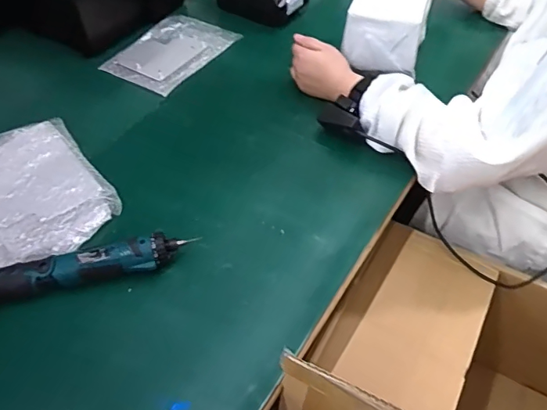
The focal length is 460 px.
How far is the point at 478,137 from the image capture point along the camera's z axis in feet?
1.855

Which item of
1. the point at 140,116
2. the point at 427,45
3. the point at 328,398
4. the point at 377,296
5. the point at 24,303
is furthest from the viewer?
the point at 427,45

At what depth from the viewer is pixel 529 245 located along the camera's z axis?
0.684 meters

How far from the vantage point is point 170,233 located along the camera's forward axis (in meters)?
0.573

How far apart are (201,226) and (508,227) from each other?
45.4 centimetres

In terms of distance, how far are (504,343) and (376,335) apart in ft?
1.260

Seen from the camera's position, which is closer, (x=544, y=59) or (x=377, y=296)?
(x=544, y=59)

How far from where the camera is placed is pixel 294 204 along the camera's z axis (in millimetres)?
612

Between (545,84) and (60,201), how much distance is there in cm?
58.0

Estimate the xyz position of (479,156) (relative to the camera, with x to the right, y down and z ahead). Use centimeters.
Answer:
(24.1, -5.6, 54.7)

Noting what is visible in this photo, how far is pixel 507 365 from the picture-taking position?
2.817 feet

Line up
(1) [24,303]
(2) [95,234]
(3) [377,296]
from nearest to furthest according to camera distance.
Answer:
(1) [24,303] → (2) [95,234] → (3) [377,296]

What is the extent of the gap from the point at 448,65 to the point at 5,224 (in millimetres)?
757

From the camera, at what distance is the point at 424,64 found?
2.752ft

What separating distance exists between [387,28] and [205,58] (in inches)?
12.62

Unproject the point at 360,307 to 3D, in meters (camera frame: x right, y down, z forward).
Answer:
(0.118, 0.140, 0.633)

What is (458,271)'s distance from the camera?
669mm

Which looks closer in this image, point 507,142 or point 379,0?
point 507,142

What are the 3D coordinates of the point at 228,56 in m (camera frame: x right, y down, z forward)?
(-0.081, -0.263, 0.821)

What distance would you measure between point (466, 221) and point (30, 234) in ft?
2.018

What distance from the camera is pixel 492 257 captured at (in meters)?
0.712

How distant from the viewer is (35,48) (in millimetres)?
821

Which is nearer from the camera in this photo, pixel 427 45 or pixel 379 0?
pixel 379 0
